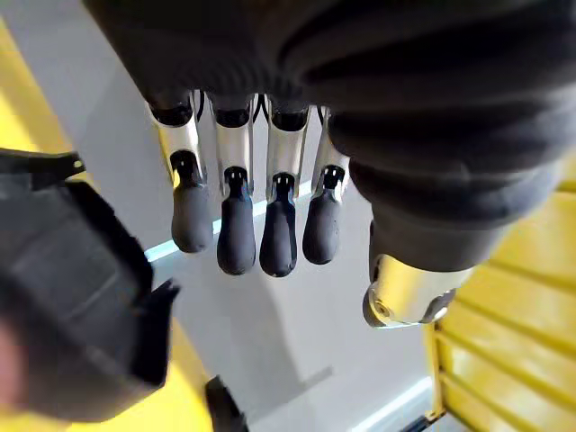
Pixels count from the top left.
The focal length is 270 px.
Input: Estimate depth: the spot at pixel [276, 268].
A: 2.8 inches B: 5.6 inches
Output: B
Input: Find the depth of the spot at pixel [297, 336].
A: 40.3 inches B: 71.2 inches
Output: A
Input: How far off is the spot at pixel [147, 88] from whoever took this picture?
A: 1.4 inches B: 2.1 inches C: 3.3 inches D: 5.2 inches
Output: C
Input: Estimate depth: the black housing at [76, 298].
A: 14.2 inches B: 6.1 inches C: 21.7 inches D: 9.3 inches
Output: B
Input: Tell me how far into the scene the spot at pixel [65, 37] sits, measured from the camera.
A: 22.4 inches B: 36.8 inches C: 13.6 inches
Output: A
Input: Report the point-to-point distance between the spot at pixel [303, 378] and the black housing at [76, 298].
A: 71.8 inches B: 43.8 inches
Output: B
